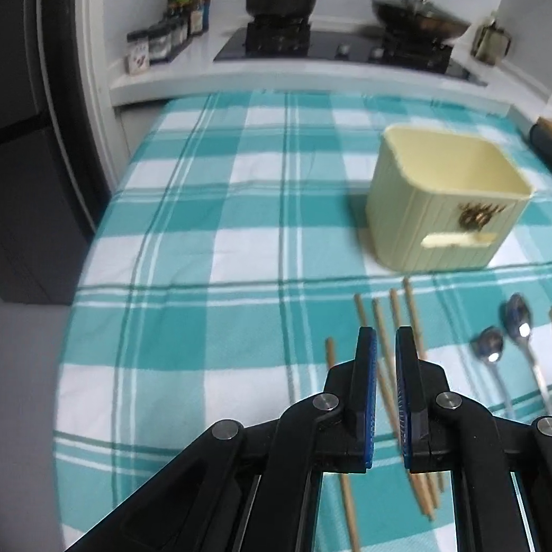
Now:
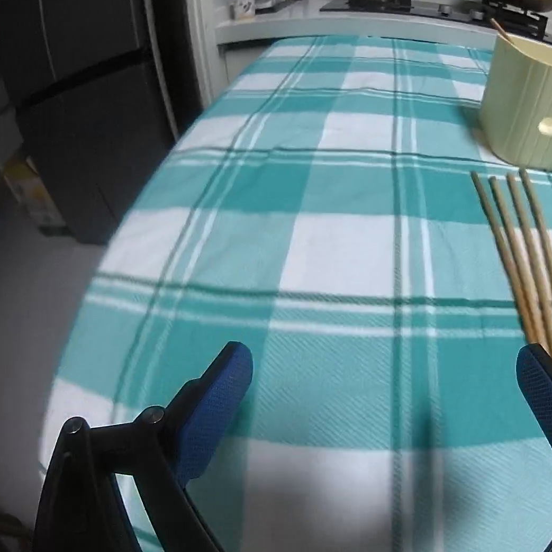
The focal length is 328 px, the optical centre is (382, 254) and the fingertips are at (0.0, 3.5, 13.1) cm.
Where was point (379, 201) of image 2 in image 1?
[271, 349]
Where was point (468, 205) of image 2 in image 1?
[351, 338]
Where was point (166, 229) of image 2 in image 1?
[99, 389]
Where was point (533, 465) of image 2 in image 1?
[418, 551]
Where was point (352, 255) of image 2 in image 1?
[256, 411]
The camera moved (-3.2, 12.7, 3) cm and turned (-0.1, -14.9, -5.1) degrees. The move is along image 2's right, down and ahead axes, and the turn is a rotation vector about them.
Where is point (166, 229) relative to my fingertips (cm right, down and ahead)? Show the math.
In image 1: (99, 389)
Lens distortion: too large to triangulate
Depth: about 23.7 cm
Right of the camera: about -18.6 cm
Down from the camera: about -2.2 cm
Offset = (right, down, depth) - fingertips = (-18.6, -2.2, 23.7) - (0.0, 3.5, 13.1) = (-18.6, -5.7, 10.6) cm
If I closed now, would that point be between the fingertips? no
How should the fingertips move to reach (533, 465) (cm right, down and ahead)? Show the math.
In image 1: (418, 551)
Lens distortion: too large to triangulate
Depth: about 14.3 cm
Right of the camera: about 8.6 cm
Down from the camera: about 12.0 cm
Offset = (right, down, depth) - fingertips = (8.6, 12.0, 14.3) - (0.0, 3.5, 13.1) = (8.6, 8.5, 1.2) cm
If I closed now, would that point be between the fingertips? no
